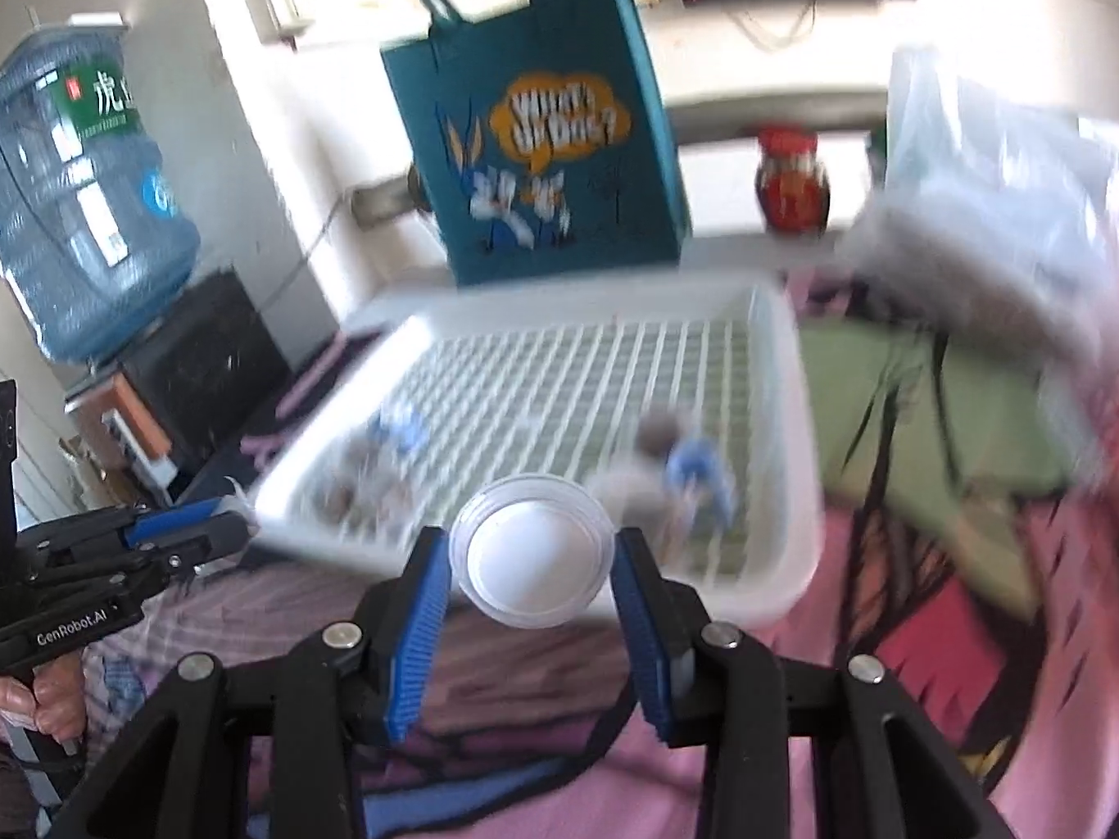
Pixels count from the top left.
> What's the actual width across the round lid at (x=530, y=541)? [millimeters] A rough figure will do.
42
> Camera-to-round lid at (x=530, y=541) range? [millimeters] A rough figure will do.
128
